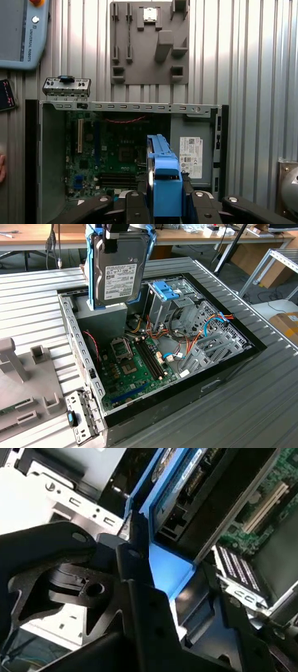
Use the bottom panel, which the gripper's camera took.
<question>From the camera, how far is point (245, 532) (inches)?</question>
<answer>It's about 19.4 in away.</answer>
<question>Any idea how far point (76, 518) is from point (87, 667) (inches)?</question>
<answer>16.7 in or so.</answer>
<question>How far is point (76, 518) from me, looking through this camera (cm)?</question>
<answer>It's roughly 47.8 cm from the lens.</answer>
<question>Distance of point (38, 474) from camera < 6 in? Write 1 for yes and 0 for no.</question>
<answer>0</answer>
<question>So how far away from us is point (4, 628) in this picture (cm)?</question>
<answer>It's about 6.7 cm away.</answer>
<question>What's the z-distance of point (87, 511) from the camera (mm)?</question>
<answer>Point (87, 511) sits about 322 mm away.</answer>
